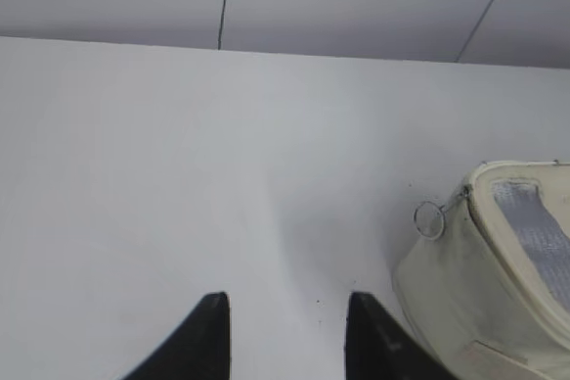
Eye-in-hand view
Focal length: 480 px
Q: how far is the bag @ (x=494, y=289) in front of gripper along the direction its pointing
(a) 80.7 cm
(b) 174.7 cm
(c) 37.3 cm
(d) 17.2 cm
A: (d) 17.2 cm
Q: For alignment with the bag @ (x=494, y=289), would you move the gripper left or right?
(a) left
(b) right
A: (b) right
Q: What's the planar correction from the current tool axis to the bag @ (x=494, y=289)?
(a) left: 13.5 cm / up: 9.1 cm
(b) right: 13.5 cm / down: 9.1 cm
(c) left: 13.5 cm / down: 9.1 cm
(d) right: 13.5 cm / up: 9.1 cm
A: (b) right: 13.5 cm / down: 9.1 cm
